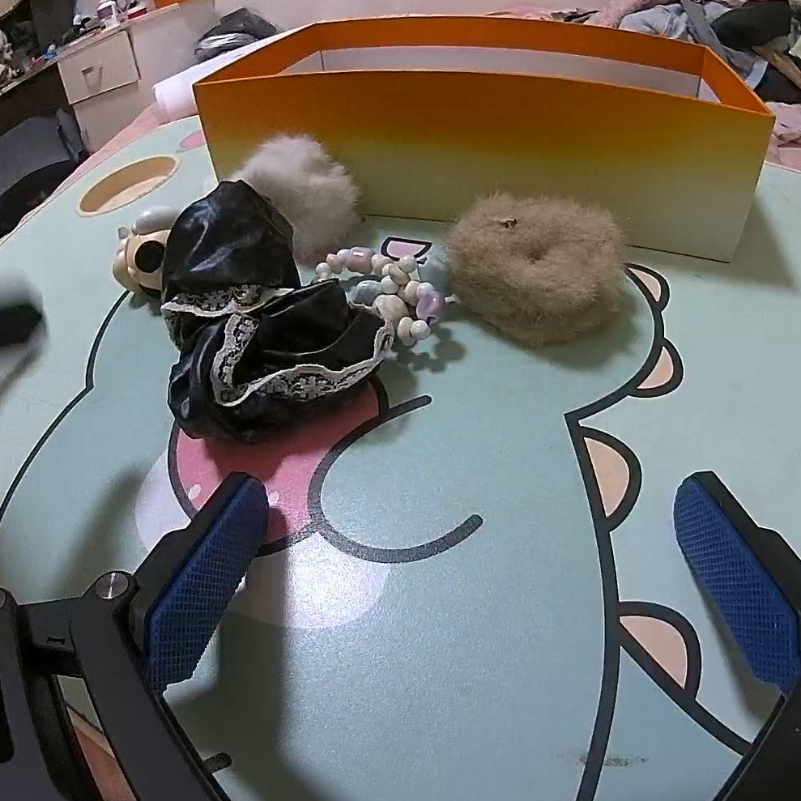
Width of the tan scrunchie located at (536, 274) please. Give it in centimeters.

About 6.1 centimeters across.

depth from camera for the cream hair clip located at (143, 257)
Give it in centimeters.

Roughly 17.1 centimeters from the viewpoint.

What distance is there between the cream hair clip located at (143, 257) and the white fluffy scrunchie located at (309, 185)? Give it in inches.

roughly 3.0 inches

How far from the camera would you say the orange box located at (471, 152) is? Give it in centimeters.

The orange box located at (471, 152) sits about 18.7 centimeters away.

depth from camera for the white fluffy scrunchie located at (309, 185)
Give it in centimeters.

I'd say 18.7 centimeters.

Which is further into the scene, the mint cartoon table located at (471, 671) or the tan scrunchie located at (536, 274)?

It would be the tan scrunchie.

